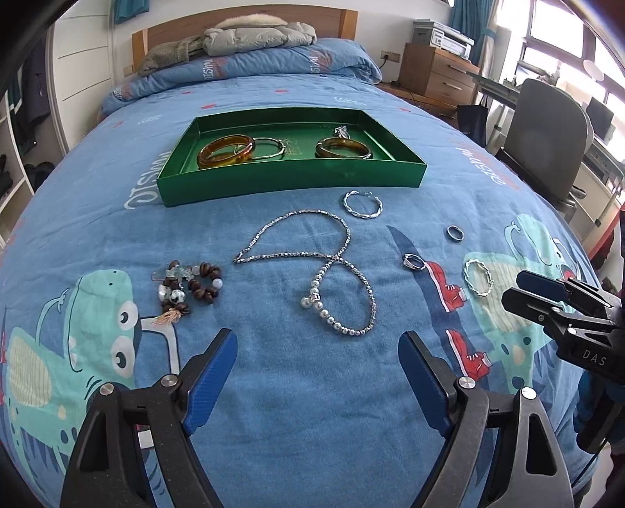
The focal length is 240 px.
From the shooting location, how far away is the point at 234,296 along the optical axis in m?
0.164

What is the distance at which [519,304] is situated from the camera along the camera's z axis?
13.2 centimetres

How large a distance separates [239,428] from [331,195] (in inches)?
8.50

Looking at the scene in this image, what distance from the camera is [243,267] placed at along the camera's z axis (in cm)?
17.9

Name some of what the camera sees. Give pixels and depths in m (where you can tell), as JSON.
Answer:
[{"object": "office chair", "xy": [546, 133]}, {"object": "brown bead bracelet", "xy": [188, 290]}, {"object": "silver-and-pearl necklace", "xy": [324, 312]}, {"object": "headboard", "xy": [185, 30]}, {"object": "green tray", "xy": [290, 183], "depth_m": 0.231}]

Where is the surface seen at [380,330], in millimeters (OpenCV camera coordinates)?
(43, 44, 157)

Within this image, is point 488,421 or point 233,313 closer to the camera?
point 488,421

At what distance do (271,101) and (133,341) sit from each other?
0.578 m

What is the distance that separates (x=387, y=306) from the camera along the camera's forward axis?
0.167 metres

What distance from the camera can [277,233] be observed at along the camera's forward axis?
0.200m

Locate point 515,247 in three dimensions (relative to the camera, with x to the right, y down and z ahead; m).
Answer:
(0.248, -0.023, 0.225)

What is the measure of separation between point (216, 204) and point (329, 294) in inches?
5.66

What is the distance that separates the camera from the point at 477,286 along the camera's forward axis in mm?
188

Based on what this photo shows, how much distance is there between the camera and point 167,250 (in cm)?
18.1

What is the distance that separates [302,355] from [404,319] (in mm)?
76

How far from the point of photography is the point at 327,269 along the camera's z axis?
0.595 feet

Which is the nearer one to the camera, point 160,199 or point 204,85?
point 160,199

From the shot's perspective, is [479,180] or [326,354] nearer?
[326,354]
